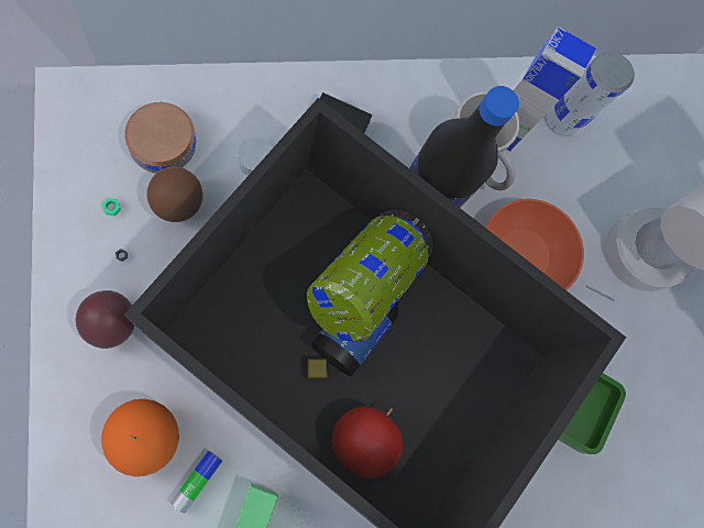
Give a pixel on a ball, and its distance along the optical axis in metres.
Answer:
(103,319), 0.748 metres

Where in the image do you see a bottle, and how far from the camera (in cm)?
(465, 147), 67.5 cm

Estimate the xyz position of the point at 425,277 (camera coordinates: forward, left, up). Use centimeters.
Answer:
(87.9, -9.1, -1.7)

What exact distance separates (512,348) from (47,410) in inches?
22.02

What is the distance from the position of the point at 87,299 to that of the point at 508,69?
0.630 m

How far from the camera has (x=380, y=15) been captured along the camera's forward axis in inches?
50.38

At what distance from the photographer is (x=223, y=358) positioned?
819mm

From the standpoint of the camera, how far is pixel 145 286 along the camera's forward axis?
2.716 feet

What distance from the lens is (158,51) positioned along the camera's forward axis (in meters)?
1.317

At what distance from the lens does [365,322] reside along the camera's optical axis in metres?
0.702

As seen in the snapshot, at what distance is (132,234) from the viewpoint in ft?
2.755

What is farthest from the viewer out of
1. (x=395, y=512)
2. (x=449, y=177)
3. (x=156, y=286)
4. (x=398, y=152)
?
(x=398, y=152)

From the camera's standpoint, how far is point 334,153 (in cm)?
79.1

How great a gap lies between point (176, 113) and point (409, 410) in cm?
46.1

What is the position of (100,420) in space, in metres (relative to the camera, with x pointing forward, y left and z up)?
(0.785, 0.290, -0.181)

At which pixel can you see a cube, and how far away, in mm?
[316,369], 811 mm

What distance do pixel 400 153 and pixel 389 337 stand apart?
243 mm

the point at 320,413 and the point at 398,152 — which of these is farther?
the point at 398,152

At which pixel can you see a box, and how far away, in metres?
(549, 77), 0.770 metres

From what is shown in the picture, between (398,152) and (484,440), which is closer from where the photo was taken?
(484,440)

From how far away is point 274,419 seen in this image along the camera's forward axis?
0.812 meters
